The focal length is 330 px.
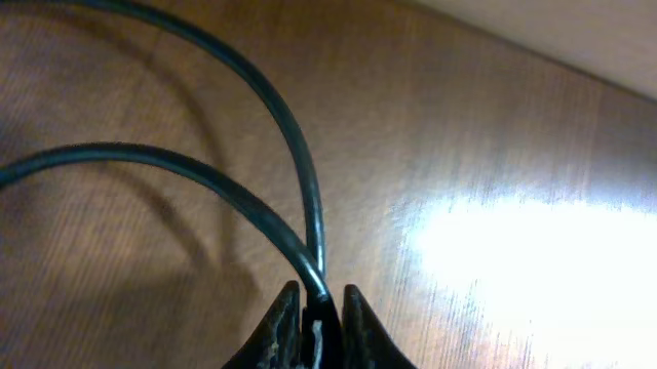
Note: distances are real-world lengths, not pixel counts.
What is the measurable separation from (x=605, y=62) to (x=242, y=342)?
0.733 feet

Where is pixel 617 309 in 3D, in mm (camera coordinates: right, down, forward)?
(142, 61, 160)

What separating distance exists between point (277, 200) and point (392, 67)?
0.270 ft

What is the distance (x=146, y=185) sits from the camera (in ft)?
0.428

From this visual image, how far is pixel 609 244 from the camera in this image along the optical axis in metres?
0.164

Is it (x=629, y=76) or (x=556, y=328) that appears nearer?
(x=556, y=328)

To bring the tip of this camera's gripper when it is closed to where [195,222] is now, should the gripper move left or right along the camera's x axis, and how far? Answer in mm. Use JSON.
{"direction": "left", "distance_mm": 51}

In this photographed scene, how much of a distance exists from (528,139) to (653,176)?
7.6 centimetres

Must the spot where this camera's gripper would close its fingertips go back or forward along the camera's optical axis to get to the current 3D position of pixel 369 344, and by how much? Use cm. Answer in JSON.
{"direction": "back", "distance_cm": 3.4}

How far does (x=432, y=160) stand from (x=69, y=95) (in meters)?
0.154

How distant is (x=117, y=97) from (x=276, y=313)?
0.113 m

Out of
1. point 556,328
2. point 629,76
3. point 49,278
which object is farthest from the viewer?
point 629,76

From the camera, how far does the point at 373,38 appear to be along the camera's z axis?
157mm

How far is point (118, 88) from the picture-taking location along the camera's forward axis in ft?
0.437

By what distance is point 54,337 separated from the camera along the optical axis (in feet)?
0.387

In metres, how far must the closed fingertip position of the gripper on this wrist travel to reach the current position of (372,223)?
0.056

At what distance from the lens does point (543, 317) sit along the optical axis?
15.3 cm

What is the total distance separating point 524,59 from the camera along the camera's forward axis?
6.72 inches

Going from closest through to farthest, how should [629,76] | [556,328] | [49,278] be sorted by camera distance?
[49,278] < [556,328] < [629,76]

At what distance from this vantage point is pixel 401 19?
0.528 feet

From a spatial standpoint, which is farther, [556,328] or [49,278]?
[556,328]

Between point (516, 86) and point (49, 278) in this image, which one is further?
point (516, 86)

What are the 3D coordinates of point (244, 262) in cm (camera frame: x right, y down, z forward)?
(-3.2, 3.2, 13.3)

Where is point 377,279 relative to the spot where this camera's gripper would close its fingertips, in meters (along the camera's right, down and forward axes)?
(0.022, 0.006, 0.047)

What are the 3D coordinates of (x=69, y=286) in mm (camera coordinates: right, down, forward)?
(-94, 38, 121)

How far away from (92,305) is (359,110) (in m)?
0.131

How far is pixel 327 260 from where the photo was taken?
0.456 ft
